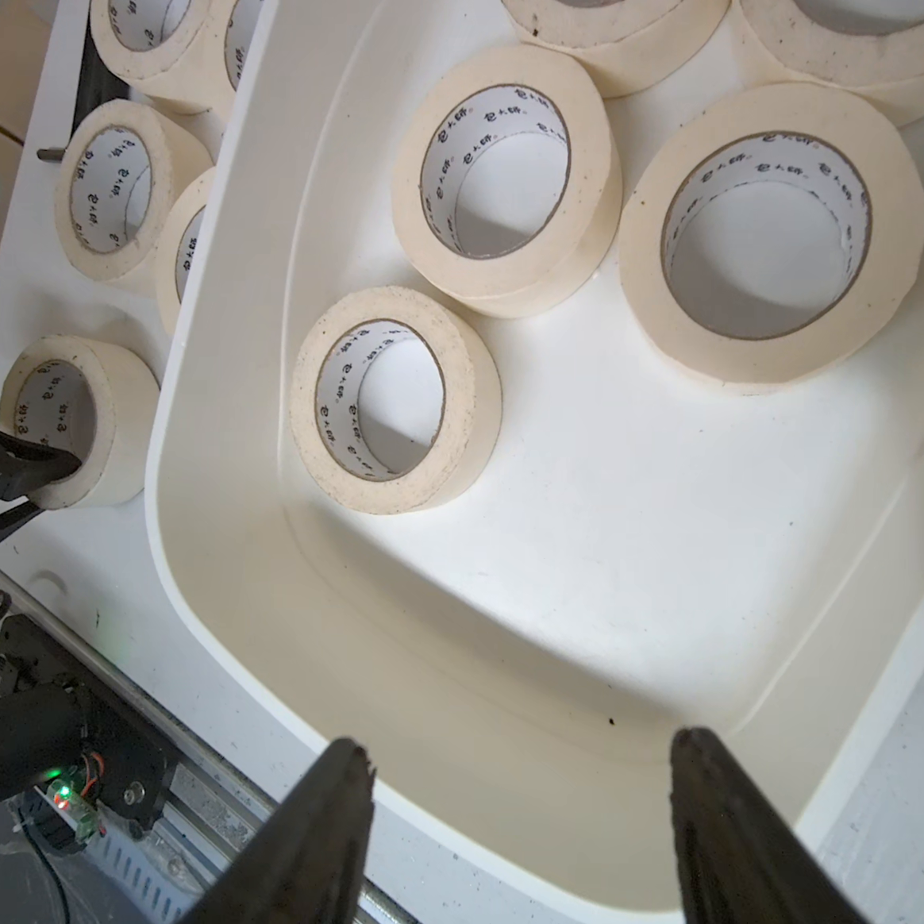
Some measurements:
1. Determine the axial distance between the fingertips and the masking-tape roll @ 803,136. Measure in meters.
Projected onto the approach axis, the distance from the fingertips to the masking-tape roll @ 803,136 comes to 0.192 m.
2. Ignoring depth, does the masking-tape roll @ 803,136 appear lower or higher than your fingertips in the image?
The masking-tape roll @ 803,136 is higher in the image.
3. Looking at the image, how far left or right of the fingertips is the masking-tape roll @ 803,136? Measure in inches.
The arm's lateral step to align the jaws with the masking-tape roll @ 803,136 is 4.5 in right.
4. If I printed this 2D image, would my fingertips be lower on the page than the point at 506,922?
No.
